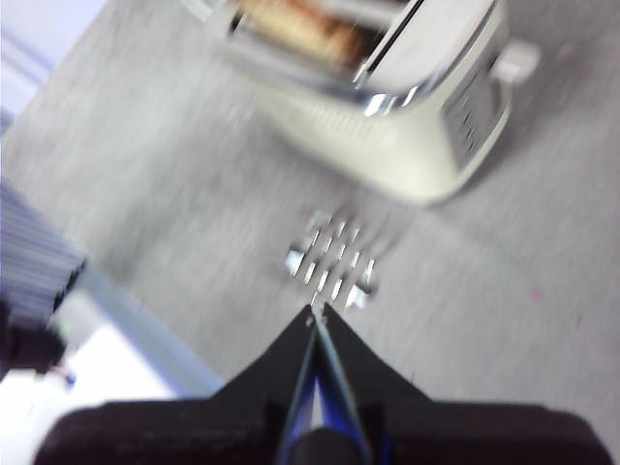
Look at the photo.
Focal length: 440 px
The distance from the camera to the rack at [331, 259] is 0.470m.
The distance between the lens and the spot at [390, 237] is 0.453m.
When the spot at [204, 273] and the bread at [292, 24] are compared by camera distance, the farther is the spot at [204, 273].
